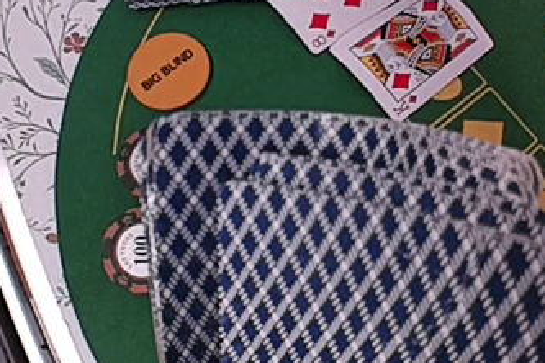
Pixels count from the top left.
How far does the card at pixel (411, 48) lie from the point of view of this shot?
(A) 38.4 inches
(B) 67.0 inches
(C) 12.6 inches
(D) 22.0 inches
(C) 12.6 inches

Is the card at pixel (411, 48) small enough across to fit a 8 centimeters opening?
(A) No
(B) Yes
(B) Yes

